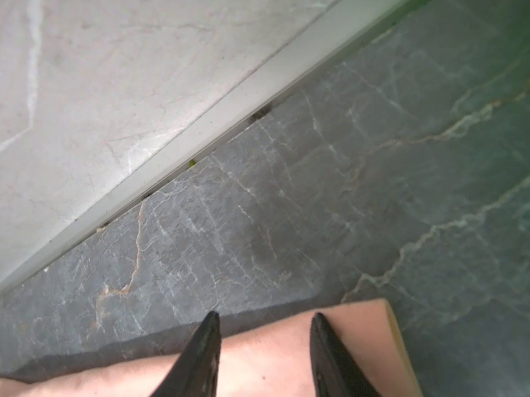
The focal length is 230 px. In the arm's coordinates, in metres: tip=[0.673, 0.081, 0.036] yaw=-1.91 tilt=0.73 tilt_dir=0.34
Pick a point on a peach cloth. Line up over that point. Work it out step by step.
Peach cloth: at (264, 357)
Where the gripper would land: (280, 308)
Error right in the image ≈ -0.007 m
Error up in the image ≈ -0.020 m
Image right, in the arm's axes = (cos(yaw), sin(yaw)) = (cos(-1.91), sin(-1.91)) = (-0.333, -0.943)
Image up, in the arm's axes = (-sin(yaw), cos(yaw)) = (0.943, -0.333)
Move = error right × image right + error up × image up = -0.007 × (-0.333, -0.943) + (-0.020) × (0.943, -0.333) = (-0.017, 0.013) m
Goal = tip + move = (0.673, 0.081) + (-0.017, 0.013) = (0.656, 0.094) m
Length of the move = √((-0.017)² + 0.013²) = 0.021 m
Lined up before the move (within 0.02 m)? 0.021 ≥ 0.02, so no
